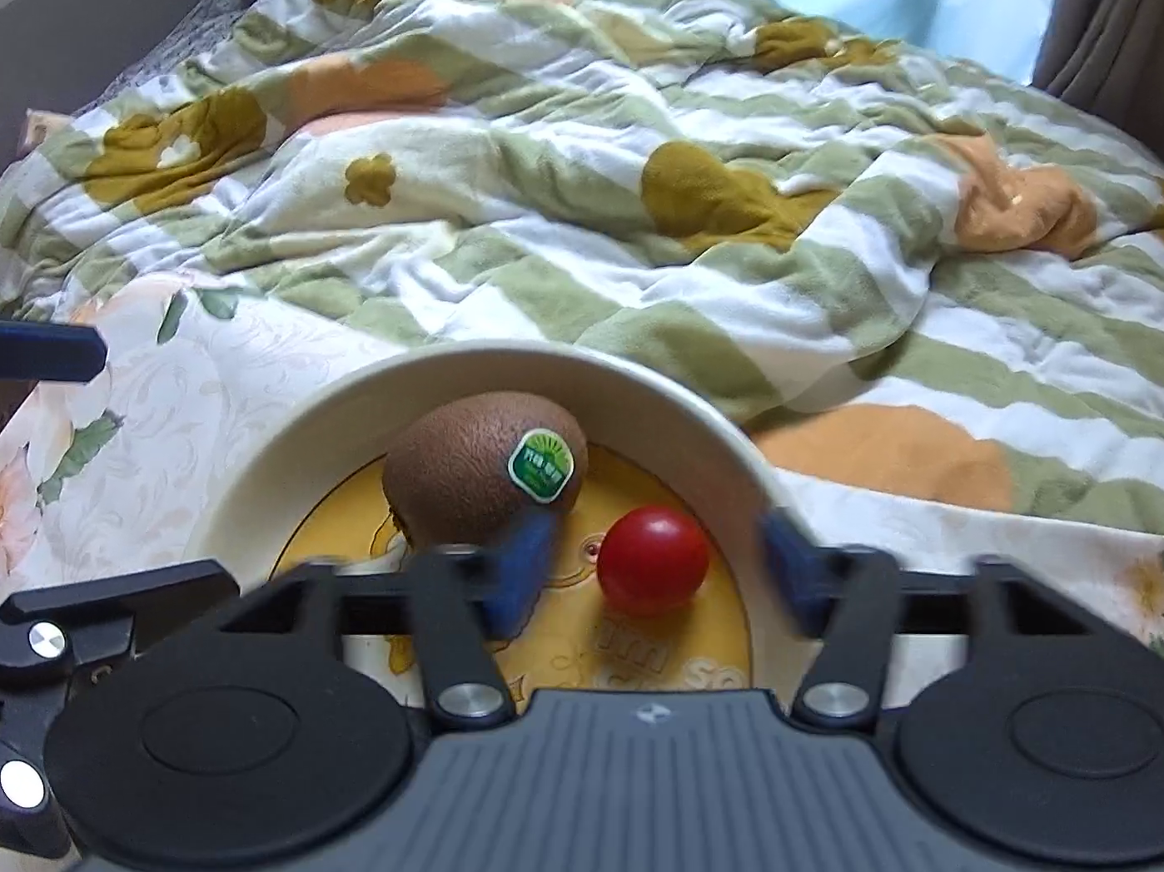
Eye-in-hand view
With a horizontal ruler's zero at the left edge of the photo, which has the smaller reading, the small red tomato at [654, 551] or the kiwi? the kiwi
If the small red tomato at [654, 551] and the kiwi traded places, would the small red tomato at [654, 551] end up to the right or left of the kiwi? left
